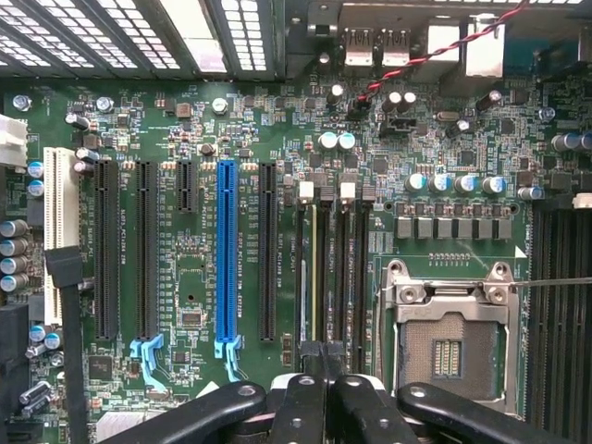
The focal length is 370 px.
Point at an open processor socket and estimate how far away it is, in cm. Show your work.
Position in the image: (449, 343)
Edge pixels: (394, 335), (518, 338)
Apparent span = √((518 - 394)² + (338 - 335)²) = 124 px
True span ≈ 6.7 cm
Distance = focal length × true span / apparent span = 370 × 6.7 / 124 = 20.0 cm
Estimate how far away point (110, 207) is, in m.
0.18
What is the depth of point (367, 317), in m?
0.19
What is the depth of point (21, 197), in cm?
18.6
